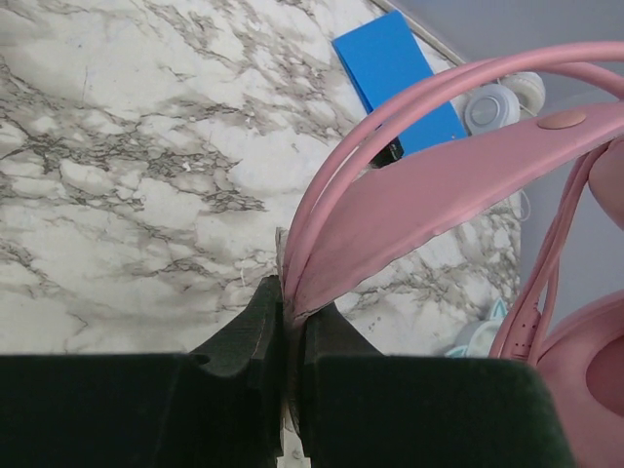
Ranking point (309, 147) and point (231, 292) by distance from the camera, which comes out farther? point (309, 147)
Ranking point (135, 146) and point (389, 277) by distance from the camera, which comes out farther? point (389, 277)
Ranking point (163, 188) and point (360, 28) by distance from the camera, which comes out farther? point (360, 28)
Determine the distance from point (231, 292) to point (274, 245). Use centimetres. roughly 6.8 centimetres
